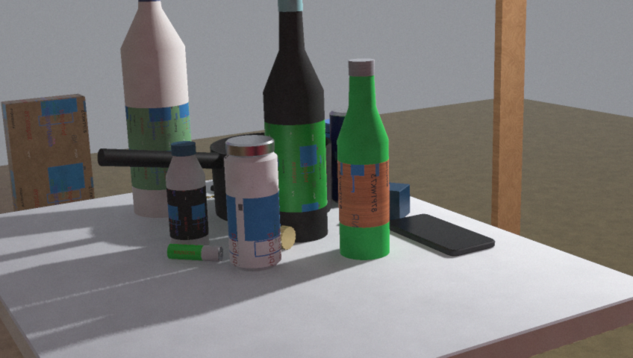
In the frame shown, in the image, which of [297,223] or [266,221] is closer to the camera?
[266,221]

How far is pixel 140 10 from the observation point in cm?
118.2

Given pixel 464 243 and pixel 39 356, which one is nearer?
pixel 39 356

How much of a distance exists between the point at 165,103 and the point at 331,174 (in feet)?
0.816

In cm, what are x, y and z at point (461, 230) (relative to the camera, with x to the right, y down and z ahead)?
(18.2, 6.5, 109.7)

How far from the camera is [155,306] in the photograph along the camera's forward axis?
2.973 feet

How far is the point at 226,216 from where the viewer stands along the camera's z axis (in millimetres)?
1195

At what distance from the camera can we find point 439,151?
542.2 centimetres

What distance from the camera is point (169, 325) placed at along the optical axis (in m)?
0.859

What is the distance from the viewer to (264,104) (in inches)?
42.44

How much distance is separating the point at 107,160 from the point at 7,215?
0.270 meters

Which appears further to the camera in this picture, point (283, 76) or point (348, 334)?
point (283, 76)

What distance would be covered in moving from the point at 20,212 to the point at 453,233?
62.9 centimetres

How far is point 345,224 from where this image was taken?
3.364 ft

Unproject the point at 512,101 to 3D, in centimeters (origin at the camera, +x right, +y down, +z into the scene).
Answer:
(59.5, -23.7, 265.5)

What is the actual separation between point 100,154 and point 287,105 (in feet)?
0.787

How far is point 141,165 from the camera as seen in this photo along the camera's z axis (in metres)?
1.105
